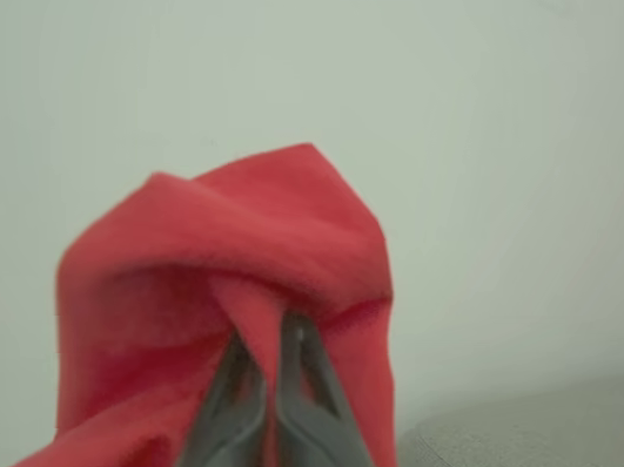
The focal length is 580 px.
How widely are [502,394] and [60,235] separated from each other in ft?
2.360

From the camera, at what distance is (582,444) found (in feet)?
2.026

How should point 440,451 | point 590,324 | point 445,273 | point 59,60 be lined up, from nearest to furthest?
point 59,60
point 440,451
point 445,273
point 590,324

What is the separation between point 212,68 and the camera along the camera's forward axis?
0.579 metres

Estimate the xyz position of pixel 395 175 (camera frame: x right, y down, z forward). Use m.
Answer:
(0.101, -0.068, 0.718)

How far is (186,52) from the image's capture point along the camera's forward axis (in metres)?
0.562

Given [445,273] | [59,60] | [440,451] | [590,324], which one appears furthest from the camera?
[590,324]

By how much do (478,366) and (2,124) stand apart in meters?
0.719

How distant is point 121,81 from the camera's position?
53.8cm

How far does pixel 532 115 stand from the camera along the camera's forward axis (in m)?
0.806

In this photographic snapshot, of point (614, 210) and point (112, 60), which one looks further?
point (614, 210)

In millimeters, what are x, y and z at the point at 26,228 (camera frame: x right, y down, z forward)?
(-267, -6, 521)

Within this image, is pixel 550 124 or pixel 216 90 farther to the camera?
pixel 550 124

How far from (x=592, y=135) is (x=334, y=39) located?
45.1cm

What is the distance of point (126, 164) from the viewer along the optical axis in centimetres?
55.6

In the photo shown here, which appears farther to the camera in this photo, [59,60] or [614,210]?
[614,210]

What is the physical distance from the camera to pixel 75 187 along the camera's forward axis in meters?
0.536

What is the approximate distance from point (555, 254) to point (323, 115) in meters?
0.464

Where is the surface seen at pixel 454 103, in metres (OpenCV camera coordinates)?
(0.172, -0.155, 0.736)

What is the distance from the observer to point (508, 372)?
91.7 centimetres

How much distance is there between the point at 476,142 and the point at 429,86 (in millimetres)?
108

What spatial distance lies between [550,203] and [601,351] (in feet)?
1.116

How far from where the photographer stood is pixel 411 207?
0.744 meters
